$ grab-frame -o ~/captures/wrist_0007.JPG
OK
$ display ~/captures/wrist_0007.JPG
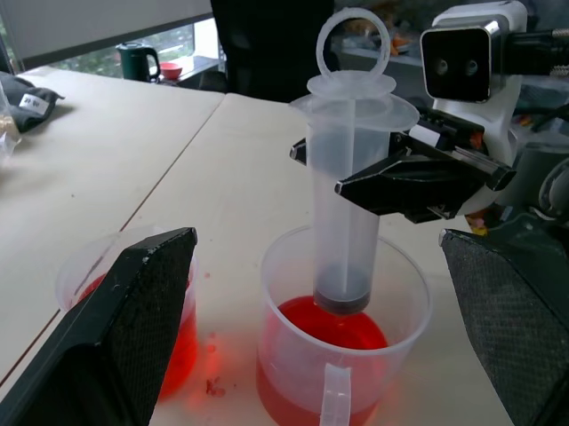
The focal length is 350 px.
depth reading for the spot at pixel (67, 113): 541 millimetres
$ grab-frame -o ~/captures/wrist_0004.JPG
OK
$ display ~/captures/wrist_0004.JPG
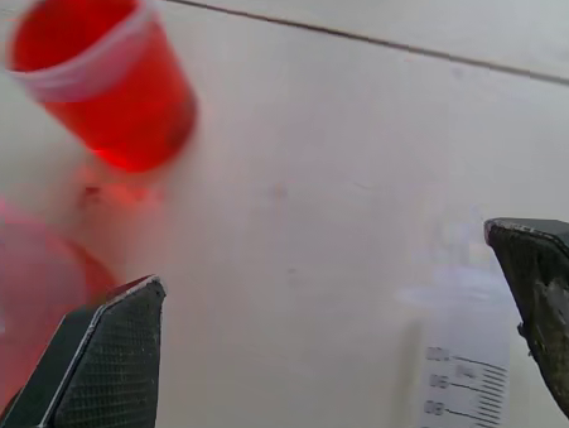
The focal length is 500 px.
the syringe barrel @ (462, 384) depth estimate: 185 millimetres
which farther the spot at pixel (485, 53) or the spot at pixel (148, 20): The spot at pixel (485, 53)
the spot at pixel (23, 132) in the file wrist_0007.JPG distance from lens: 475 millimetres
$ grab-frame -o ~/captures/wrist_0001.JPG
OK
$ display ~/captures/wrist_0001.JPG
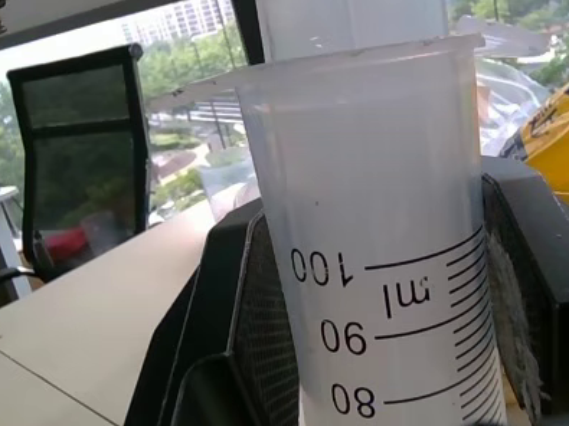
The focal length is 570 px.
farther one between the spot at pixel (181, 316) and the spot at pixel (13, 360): The spot at pixel (13, 360)
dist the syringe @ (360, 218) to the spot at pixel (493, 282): 28 millimetres
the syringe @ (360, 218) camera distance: 78 millimetres
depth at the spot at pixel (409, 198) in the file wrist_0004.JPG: 217 millimetres
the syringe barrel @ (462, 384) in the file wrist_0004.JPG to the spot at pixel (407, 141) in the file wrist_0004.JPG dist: 106 millimetres
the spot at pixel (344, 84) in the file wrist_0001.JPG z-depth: 75 millimetres
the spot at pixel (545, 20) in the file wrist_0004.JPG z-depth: 246 millimetres
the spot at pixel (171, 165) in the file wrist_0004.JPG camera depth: 228 millimetres
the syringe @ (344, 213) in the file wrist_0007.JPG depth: 168 millimetres
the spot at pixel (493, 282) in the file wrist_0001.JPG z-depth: 90 millimetres
